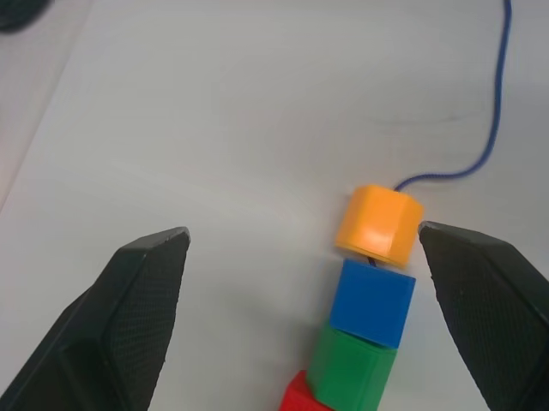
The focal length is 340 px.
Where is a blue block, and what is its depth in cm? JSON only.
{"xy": [371, 307], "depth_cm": 16.0}
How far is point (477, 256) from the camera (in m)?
0.07
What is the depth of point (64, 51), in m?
0.33
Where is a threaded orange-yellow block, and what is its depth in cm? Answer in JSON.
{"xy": [382, 218], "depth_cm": 17.8}
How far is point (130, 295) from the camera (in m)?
0.06
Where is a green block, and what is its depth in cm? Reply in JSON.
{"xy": [349, 370], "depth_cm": 15.2}
